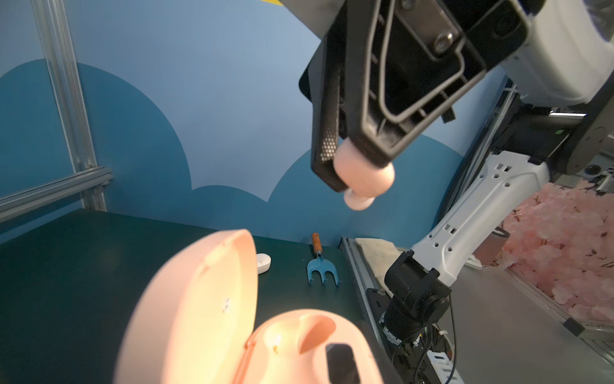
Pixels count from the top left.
| depth of the point at (x=85, y=245) | 44.7 centimetres. |
| the point at (x=85, y=359) camera range | 27.7 centimetres. |
| depth reading for the point at (x=505, y=339) | 45.0 centimetres. |
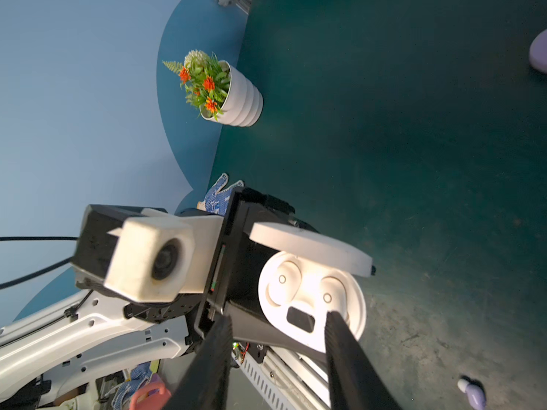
| depth of the point at (x=350, y=142) | 43.7 centimetres. |
| the point at (x=53, y=83) camera range | 50.2 centimetres. |
| depth reading for the point at (x=320, y=216) | 46.7 centimetres. |
